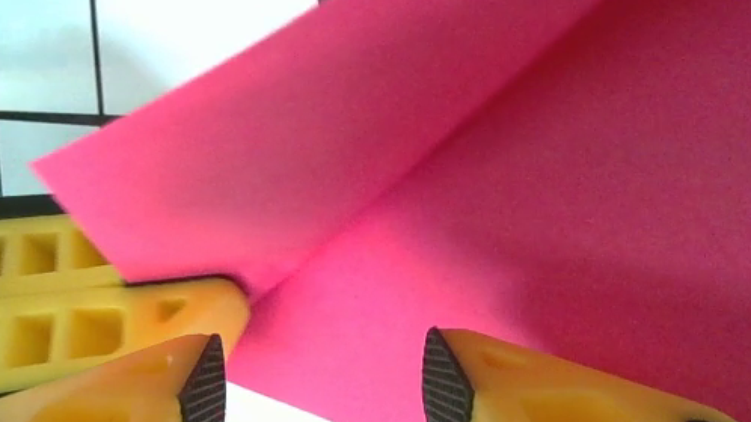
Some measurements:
how far is the paper at (602, 223) off the gripper centerline, left or right (cm)?
Answer:
4.2 cm right
Which way in the onboard image, up or down, gets the tool pointing at the paper at (602, 223)?
Answer:
up
How far should I advance the hand so its fingertips are level with the paper at (602, 223) (cm)?
Answer:
0.7 cm
